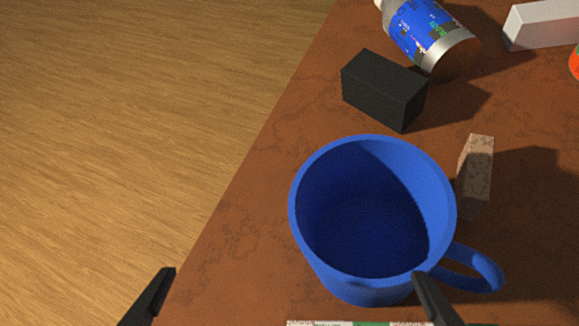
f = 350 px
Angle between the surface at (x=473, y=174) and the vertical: 90°
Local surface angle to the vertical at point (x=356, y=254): 90°
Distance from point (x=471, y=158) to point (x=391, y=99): 82 millimetres
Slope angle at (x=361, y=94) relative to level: 90°
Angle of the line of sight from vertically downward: 32°
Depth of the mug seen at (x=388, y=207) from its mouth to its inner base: 88 millimetres
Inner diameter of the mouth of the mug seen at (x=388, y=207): 88 millimetres
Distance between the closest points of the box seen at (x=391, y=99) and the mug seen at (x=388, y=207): 67 millimetres
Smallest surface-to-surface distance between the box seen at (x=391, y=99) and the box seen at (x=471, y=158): 54 millimetres
